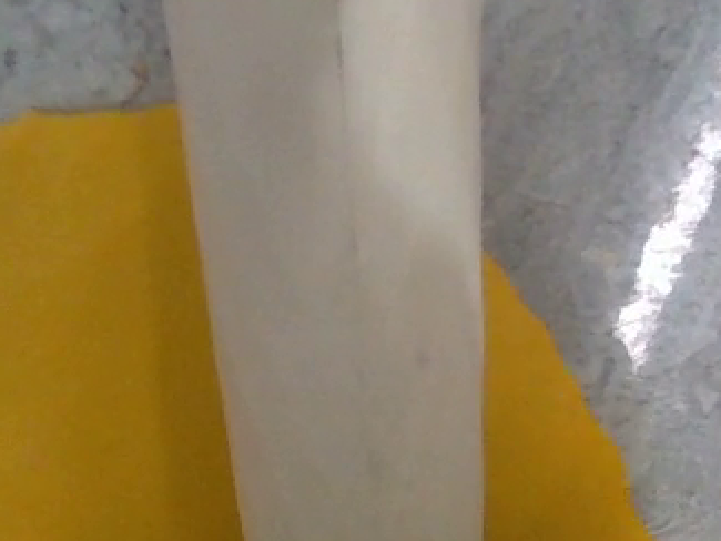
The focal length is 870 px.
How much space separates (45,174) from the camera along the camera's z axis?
0.076 m

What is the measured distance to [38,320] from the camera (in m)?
0.078

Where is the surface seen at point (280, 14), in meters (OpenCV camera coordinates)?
(-0.005, -0.015, 0.052)

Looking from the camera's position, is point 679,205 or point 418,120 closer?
point 418,120

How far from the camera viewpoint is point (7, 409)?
0.080 meters

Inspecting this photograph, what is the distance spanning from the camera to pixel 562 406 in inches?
3.25

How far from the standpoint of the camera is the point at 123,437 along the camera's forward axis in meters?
0.082

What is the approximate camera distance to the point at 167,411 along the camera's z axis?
0.267ft

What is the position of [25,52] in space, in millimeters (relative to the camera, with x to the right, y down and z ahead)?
(-28, -18, 73)

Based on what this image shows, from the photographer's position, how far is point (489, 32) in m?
0.074

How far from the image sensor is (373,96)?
0.053 m

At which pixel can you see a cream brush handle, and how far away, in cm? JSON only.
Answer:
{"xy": [325, 216], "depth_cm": 5.5}

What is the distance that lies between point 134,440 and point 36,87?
0.033 m

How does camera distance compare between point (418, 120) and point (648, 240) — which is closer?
point (418, 120)

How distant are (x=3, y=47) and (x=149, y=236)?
0.019 metres

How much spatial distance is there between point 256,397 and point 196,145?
0.058 feet

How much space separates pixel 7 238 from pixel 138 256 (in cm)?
1.1
